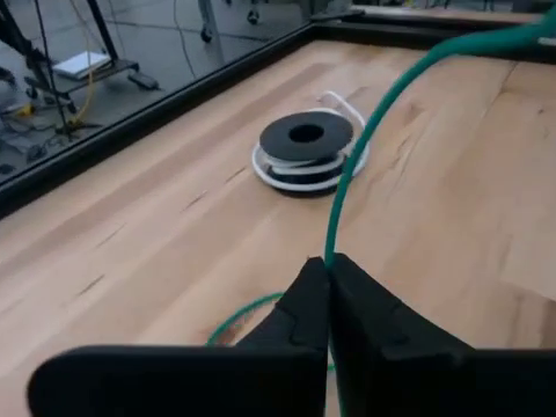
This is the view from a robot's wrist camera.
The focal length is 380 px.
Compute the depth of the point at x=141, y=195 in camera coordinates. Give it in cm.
about 29.9 centimeters
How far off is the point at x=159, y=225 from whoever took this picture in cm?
about 26.8 centimeters
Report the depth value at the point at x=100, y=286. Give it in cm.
about 23.1 centimeters
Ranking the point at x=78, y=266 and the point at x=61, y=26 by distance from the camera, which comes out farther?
the point at x=61, y=26
